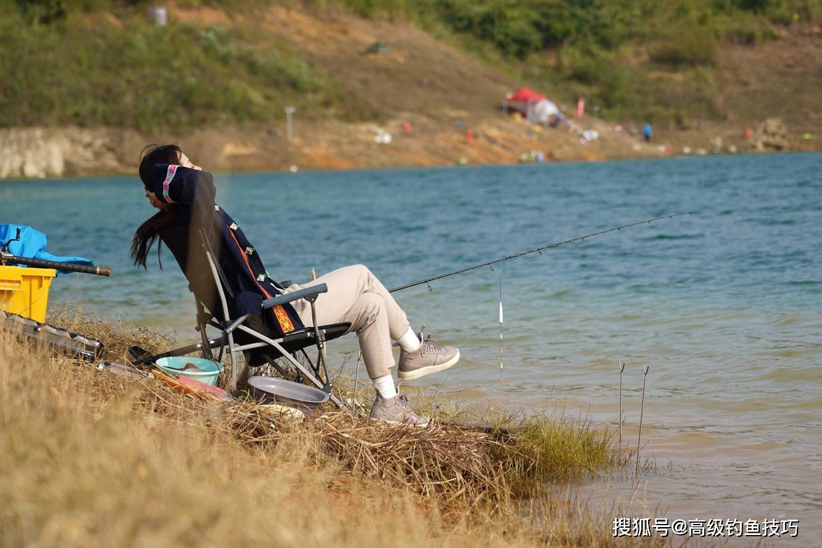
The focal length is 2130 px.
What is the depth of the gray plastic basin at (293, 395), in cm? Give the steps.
Edges: (248, 381), (328, 399)
Physical size ≈ 33.5 cm
Size in pixels = sqrt((328 - 248)^2 + (399 - 381)^2) = 82 px
Depth = focal length * physical size / size in pixels = 2130 * 33.5 / 82 = 870.2 cm
